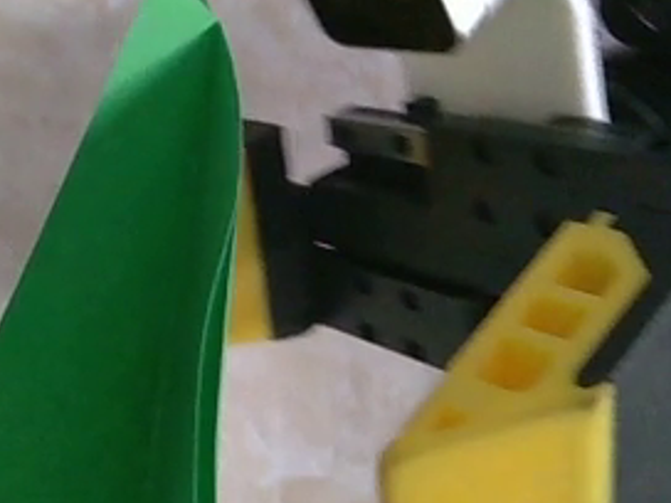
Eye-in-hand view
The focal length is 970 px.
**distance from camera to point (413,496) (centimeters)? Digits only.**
16.5

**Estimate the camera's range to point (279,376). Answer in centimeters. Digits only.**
38.5

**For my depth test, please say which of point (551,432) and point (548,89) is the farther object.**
point (548,89)

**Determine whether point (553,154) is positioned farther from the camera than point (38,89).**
No

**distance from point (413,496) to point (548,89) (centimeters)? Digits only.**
10.5

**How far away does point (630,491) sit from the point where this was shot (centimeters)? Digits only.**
17.3

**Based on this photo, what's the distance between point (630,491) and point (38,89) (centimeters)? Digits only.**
22.7

